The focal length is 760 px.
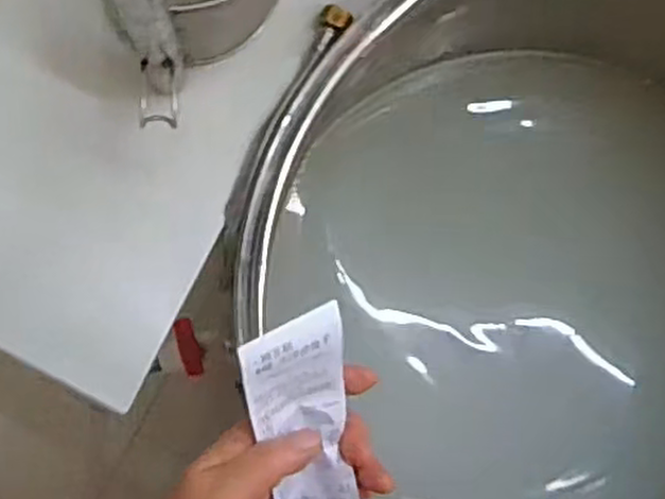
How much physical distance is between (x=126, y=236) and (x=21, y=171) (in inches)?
3.83

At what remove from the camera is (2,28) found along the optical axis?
546 mm

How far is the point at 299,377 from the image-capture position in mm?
385

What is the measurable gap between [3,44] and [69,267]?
175mm

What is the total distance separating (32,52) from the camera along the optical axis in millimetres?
549

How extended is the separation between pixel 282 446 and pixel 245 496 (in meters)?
0.031

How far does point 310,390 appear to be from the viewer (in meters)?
0.401

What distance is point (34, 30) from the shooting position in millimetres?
548

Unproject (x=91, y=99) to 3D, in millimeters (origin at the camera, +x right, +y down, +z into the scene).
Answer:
(-177, -113, 556)

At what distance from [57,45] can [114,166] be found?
0.320ft

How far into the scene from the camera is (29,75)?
55.2 cm

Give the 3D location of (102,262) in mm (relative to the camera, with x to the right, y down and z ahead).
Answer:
(-173, 9, 562)

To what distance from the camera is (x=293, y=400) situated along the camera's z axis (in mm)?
399

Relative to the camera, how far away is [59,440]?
1.318 meters

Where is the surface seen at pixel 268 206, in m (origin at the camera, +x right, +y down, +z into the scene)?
(-0.046, -0.029, 0.539)

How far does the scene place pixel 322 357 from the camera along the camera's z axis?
38.5 centimetres
